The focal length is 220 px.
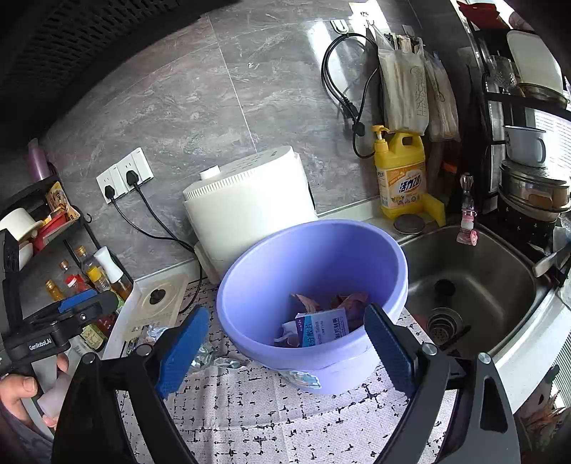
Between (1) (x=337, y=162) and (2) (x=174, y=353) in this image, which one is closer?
(2) (x=174, y=353)

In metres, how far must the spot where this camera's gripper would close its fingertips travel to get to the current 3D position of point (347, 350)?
0.055

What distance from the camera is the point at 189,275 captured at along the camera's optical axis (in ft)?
1.871

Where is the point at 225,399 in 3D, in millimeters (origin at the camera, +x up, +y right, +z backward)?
(-234, -92, -261)

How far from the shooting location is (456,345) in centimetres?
33.5

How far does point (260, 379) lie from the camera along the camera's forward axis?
0.284 m

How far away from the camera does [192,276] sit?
57.2 cm

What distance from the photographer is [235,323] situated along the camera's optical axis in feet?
0.635

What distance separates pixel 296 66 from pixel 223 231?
1.335ft

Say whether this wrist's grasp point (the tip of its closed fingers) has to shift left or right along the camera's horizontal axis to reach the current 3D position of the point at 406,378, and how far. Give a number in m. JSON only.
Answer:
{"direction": "right", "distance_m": 0.043}

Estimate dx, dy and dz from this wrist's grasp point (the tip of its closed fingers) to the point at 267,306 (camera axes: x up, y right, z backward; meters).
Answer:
(-0.048, -0.026, -0.165)

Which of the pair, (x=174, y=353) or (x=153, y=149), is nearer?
(x=174, y=353)

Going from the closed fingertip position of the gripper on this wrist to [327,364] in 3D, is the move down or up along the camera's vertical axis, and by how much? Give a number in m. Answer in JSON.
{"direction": "down", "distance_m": 0.048}

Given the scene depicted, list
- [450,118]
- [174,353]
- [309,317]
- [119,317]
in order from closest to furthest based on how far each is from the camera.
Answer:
1. [174,353]
2. [309,317]
3. [450,118]
4. [119,317]

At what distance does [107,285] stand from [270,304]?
1.659 ft

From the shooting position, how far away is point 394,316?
5.69 inches

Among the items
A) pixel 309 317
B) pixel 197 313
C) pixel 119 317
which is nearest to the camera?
pixel 197 313

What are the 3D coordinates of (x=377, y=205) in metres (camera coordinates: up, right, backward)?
(0.109, 0.251, -0.554)

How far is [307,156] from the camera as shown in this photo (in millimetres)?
487

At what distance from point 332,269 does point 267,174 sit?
0.159 meters

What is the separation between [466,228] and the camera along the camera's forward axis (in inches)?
12.46

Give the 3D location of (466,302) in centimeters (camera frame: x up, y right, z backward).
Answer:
(-14.3, 45.1, -39.4)

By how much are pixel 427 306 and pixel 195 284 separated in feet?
1.991

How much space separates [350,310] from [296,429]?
0.576ft

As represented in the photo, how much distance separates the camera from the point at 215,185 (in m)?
0.275

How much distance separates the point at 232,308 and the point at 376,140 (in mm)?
461

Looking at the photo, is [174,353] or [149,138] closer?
[174,353]
